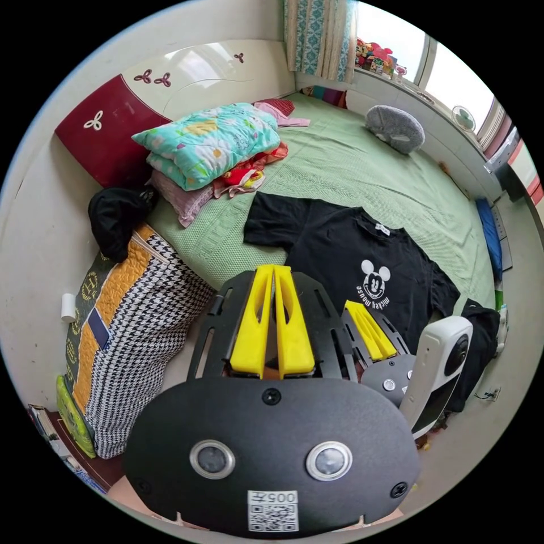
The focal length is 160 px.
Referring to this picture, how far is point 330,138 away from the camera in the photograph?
75.0 centimetres

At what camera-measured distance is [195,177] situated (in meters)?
0.444

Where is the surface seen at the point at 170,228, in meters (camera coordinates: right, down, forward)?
(-0.437, -0.196, 0.573)

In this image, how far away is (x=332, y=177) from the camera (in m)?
0.652

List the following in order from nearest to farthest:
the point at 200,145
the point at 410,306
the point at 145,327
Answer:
the point at 200,145, the point at 410,306, the point at 145,327

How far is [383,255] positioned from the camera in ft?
1.793

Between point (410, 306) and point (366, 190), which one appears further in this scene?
point (366, 190)

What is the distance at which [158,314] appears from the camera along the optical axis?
0.622m

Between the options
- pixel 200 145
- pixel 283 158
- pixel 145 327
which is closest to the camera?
pixel 200 145

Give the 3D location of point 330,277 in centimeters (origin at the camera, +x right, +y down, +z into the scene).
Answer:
(19.9, 1.0, 53.6)

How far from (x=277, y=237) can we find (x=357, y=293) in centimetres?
34.9

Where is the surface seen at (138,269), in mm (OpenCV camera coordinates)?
(-591, -25, 546)

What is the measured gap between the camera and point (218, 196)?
619mm

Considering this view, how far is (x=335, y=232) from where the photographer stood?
563 mm

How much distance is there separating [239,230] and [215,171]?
24.7 cm

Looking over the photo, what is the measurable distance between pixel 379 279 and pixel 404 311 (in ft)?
0.557

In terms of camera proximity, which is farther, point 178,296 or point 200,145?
point 178,296

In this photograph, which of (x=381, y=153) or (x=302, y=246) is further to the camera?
(x=381, y=153)

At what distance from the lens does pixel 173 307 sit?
0.687 m

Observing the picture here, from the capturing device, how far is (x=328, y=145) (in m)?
0.736

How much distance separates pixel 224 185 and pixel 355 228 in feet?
1.906

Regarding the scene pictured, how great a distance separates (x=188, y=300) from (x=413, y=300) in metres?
1.037

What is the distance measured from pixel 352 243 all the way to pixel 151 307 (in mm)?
888
